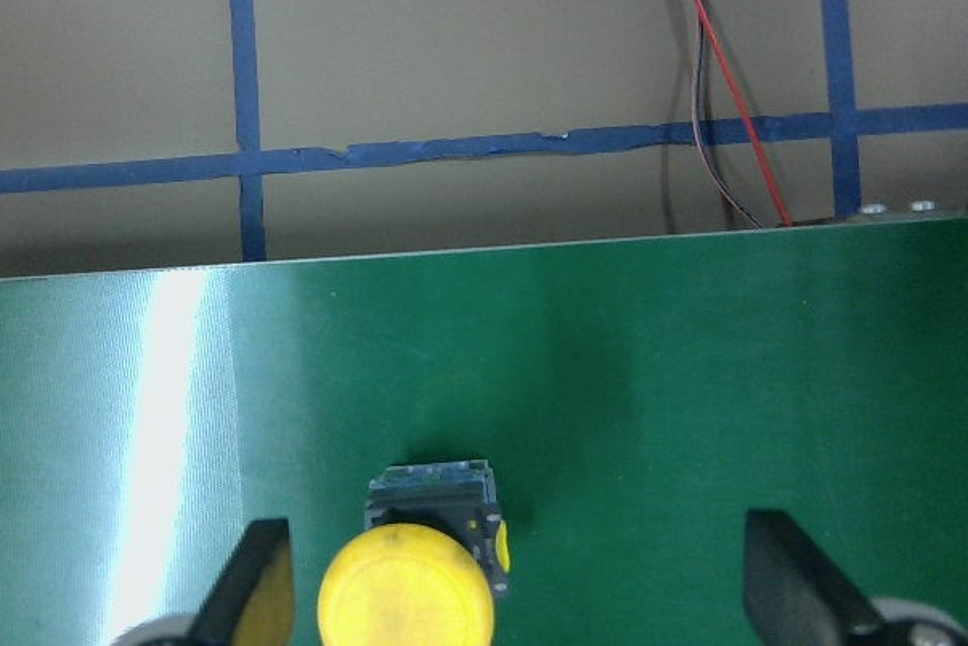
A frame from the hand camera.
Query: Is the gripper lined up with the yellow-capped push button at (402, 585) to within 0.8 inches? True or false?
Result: False.
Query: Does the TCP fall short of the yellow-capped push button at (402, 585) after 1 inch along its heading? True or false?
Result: False.
